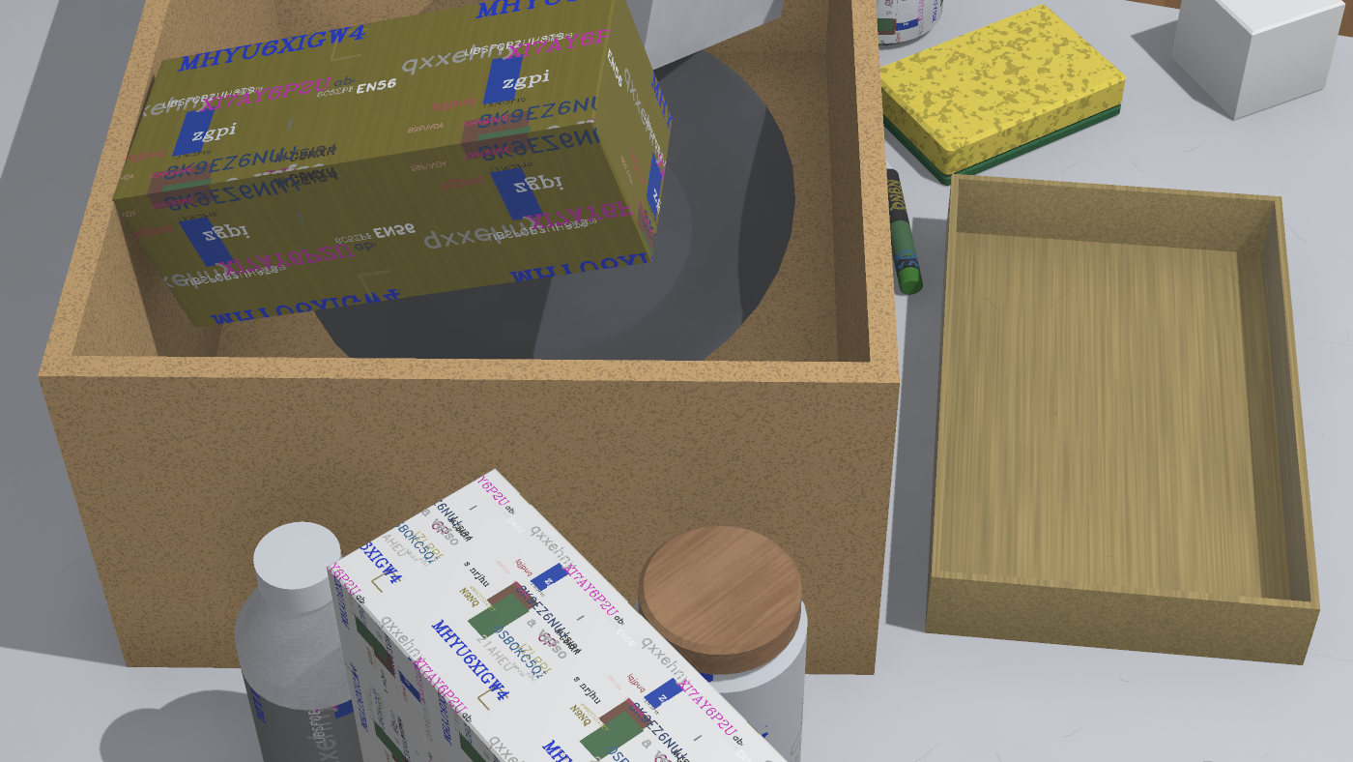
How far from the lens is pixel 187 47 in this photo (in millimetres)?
986

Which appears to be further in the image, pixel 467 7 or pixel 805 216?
pixel 805 216

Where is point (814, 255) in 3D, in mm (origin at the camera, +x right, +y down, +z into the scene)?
(65, -59, 1087)

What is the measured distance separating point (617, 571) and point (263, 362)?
0.161m

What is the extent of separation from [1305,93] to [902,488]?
339 millimetres

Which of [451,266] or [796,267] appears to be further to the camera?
[796,267]

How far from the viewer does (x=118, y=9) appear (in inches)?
48.28

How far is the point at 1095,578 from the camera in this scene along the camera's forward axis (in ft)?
3.129

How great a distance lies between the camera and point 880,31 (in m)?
1.185

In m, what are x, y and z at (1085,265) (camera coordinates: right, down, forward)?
(0.191, -0.054, 1.081)

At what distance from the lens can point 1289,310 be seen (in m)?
1.012

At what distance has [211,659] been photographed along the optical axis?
92.7 centimetres

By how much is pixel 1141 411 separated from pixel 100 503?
0.448m

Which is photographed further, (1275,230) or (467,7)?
(1275,230)

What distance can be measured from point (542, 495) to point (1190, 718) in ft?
0.896

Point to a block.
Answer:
(1256, 48)

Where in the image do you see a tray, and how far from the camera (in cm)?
[1120, 424], 101.2 cm

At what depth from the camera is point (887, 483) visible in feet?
2.757

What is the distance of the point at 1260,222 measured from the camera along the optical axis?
3.515 ft
